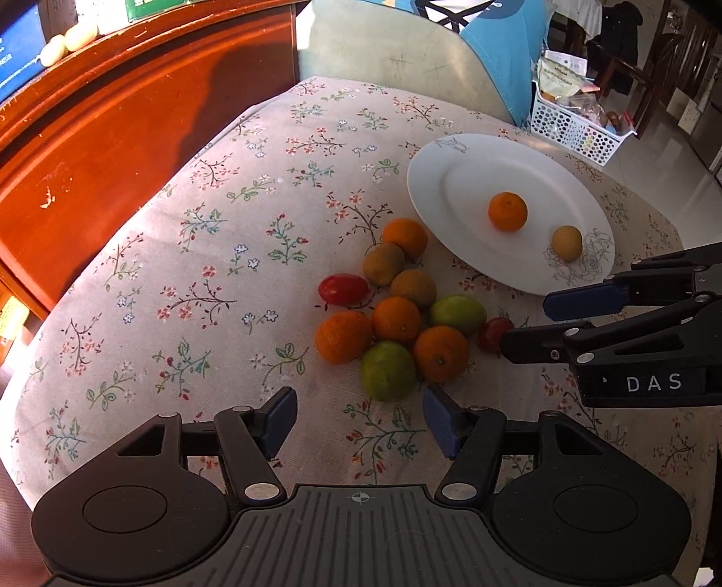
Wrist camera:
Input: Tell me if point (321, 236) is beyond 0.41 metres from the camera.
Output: No
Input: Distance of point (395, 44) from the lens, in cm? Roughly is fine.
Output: Roughly 32 centimetres.
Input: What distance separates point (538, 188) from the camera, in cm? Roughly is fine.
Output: Maybe 29 centimetres.
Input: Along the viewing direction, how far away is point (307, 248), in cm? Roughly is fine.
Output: 24 centimetres, roughly.
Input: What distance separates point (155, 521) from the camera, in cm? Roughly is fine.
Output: Looks like 5 centimetres.
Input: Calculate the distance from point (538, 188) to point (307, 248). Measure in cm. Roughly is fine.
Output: That's roughly 23 centimetres.
